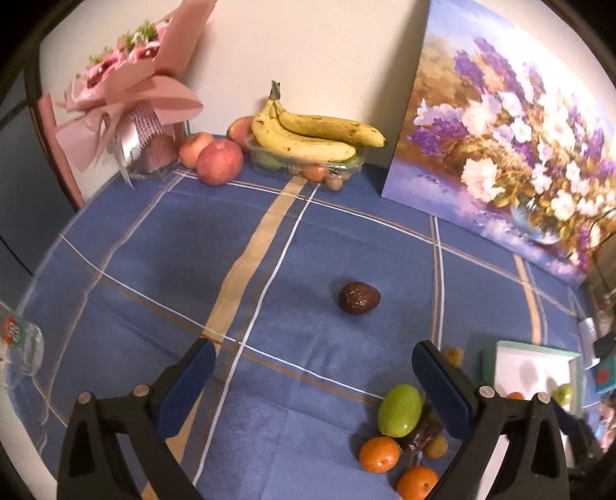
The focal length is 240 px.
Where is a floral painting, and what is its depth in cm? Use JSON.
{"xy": [488, 165], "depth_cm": 26.4}
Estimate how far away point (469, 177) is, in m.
0.290
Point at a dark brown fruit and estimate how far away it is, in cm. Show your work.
Position in the image: (360, 297)
Edges: (359, 282), (359, 314)
Span in the image = 314 − 282 = 32 px
Real span ≈ 3.3 cm
Depth = focal length × real span ÷ span in the image = 240 × 3.3 ÷ 32 = 24.8 cm
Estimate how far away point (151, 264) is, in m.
0.249
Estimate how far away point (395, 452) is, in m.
0.148
